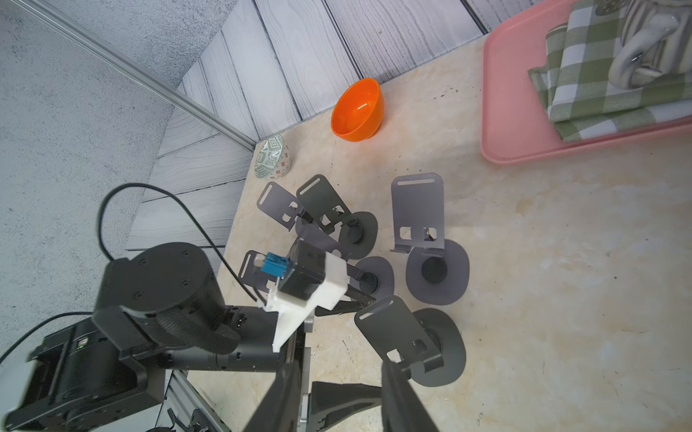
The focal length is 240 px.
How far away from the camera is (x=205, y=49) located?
0.550 metres

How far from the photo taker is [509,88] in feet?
1.088

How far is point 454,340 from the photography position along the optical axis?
287mm

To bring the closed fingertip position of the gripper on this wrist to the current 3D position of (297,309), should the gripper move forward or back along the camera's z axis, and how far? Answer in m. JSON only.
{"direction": "forward", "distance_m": 0.092}

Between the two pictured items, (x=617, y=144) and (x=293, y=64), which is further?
(x=293, y=64)

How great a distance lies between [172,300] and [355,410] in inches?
6.61

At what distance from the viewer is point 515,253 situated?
27.6 cm

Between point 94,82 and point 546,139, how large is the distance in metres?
0.926

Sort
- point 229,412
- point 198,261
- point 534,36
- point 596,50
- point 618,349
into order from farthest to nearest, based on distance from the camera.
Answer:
point 229,412 → point 534,36 → point 596,50 → point 618,349 → point 198,261

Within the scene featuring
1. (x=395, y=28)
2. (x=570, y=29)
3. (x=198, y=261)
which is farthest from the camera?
(x=395, y=28)

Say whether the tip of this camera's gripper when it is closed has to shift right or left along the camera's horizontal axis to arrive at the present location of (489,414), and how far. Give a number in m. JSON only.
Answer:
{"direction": "right", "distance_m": 0.154}

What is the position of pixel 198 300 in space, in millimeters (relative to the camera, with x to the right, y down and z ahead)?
(-97, 45, 165)

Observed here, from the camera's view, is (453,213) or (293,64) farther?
(293,64)

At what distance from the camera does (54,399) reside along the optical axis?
16.6cm

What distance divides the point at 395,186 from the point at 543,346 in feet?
0.693

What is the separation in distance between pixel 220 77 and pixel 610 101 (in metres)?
0.730

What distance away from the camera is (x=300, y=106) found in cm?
64.4

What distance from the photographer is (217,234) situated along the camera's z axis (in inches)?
31.35

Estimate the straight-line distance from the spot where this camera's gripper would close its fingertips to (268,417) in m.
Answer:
0.037

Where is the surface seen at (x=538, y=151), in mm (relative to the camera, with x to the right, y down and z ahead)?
(235, -87, 288)

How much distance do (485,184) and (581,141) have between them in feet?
0.316

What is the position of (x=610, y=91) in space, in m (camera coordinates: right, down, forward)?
(0.276, -0.133, 0.249)

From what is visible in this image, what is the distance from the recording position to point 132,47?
579 mm

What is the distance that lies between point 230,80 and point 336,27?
322 mm

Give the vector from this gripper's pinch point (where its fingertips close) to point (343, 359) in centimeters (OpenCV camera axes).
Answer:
(0.4, 13.7, 28.2)

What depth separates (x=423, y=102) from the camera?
42.2cm

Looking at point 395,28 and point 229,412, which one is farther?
point 229,412
